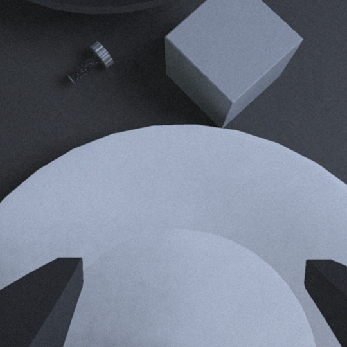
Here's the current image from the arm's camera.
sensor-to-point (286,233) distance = 169 mm
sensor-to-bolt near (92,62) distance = 184 mm
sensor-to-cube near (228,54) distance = 153 mm
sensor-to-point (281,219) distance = 169 mm
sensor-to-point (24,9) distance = 196 mm
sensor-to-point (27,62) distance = 192 mm
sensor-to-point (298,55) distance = 191 mm
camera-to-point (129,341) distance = 168 mm
